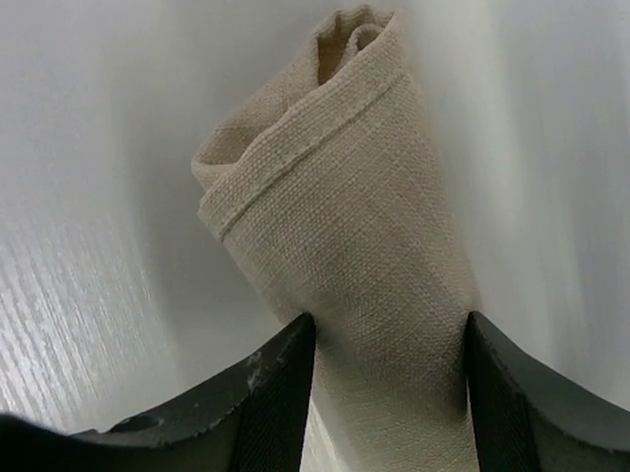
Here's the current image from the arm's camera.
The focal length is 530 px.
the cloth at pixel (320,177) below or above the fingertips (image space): above
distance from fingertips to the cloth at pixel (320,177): 4.7 cm
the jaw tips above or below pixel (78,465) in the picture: above
